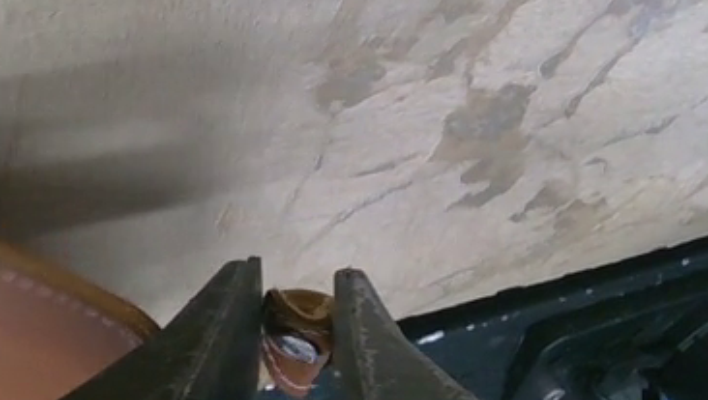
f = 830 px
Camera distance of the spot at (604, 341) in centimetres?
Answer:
32
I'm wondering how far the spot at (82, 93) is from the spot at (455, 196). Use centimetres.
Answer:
11
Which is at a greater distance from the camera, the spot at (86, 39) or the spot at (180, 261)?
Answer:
spot at (180, 261)
